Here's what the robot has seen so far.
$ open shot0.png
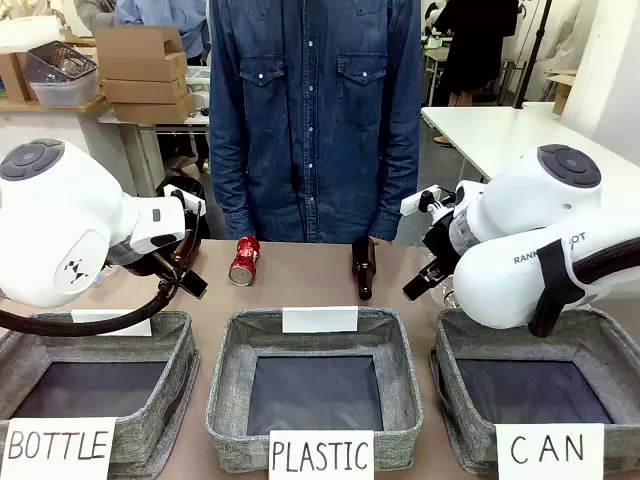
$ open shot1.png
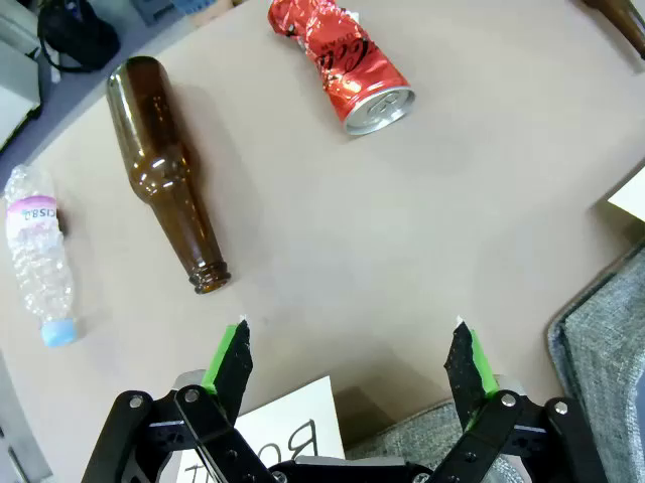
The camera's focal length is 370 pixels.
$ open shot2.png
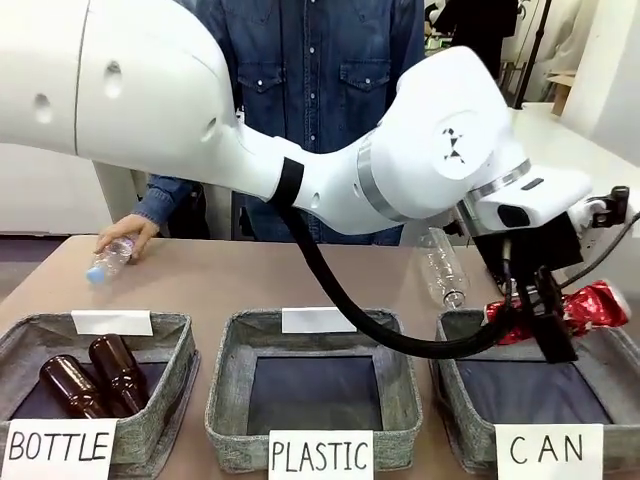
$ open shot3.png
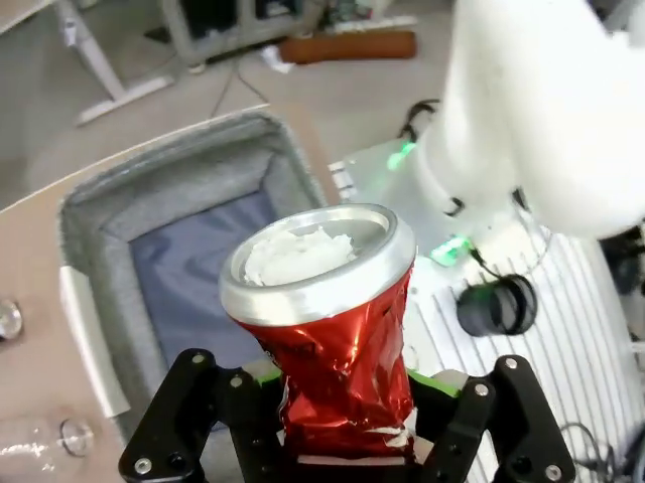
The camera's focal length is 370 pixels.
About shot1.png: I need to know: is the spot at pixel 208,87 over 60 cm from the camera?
no
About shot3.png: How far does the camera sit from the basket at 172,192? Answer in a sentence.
The estimated depth of the basket at 172,192 from the camera is 34.0 cm.
